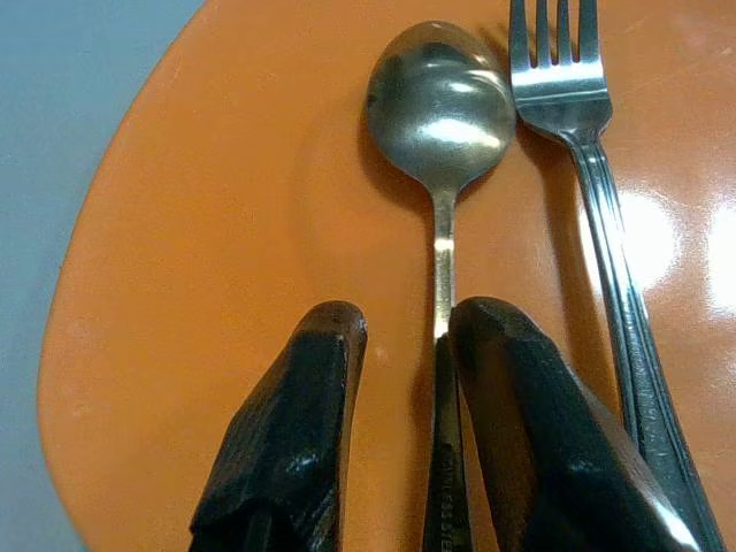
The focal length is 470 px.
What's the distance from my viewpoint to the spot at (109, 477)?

0.104 meters

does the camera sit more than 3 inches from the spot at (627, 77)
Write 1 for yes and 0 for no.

1

